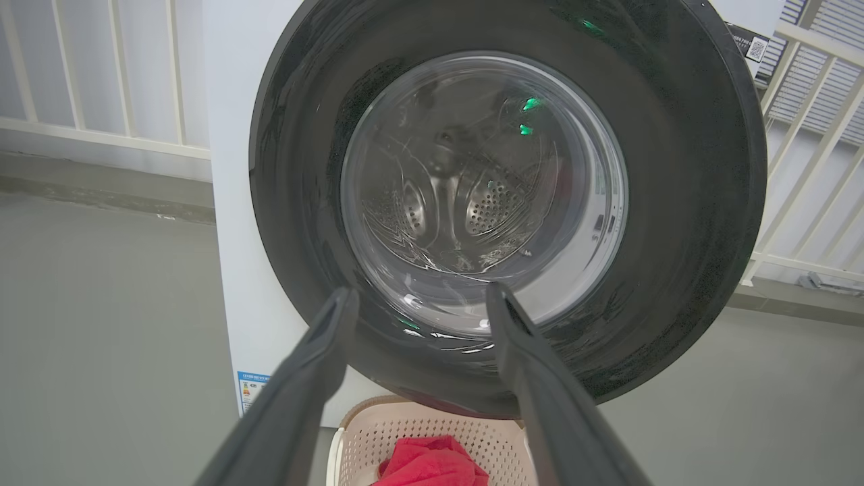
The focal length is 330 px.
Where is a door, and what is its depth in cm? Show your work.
Pixel: (676, 202)
Edge pixels: (254, 209), (762, 209)
Size in the image = 762 − 254 = 508 px
Actual size ≈ 43.9 cm
Depth = focal length × actual size ÷ size in the image = 330 × 43.9 ÷ 508 = 28.5 cm
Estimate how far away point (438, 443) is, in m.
0.476
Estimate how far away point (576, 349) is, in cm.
34.0
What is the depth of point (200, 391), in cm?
51.3
